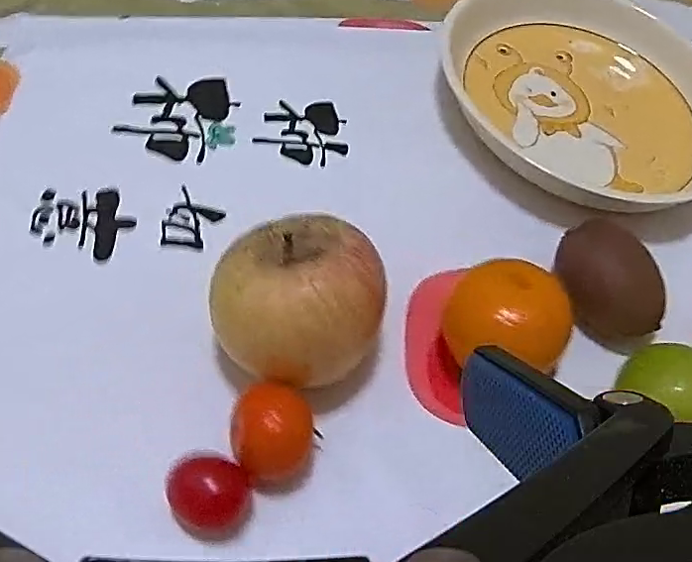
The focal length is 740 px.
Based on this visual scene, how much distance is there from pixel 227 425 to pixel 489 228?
171 millimetres

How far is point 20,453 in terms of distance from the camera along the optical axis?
28.6cm

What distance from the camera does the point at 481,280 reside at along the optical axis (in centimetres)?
31.7

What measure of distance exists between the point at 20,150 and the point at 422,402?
254 mm

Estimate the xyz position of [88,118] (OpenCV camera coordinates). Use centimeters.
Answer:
(-14.6, -9.2, 39.7)

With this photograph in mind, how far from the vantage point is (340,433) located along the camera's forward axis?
1.026ft

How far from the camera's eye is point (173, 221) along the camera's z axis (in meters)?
0.36

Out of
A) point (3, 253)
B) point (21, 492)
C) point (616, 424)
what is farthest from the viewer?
point (3, 253)

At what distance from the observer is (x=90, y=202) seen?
36.3 cm

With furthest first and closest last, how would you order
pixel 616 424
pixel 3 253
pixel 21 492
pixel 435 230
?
pixel 435 230, pixel 3 253, pixel 21 492, pixel 616 424

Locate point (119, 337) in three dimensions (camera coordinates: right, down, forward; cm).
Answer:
(-10.2, 2.7, 32.4)

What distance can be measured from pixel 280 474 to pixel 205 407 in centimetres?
5.0

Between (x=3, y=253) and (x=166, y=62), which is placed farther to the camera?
(x=166, y=62)

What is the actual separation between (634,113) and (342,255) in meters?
0.26

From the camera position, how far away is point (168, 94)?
1.362ft

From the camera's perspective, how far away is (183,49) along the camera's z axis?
17.35 inches

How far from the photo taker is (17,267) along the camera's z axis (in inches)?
13.22

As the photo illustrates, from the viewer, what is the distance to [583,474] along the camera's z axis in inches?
3.31

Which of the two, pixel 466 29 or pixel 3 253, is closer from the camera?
pixel 3 253

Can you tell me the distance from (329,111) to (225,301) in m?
0.18

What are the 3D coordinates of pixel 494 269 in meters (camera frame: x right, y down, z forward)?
(0.065, -0.004, 0.320)

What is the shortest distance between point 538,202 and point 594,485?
0.33 m

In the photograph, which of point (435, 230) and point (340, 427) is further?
point (435, 230)
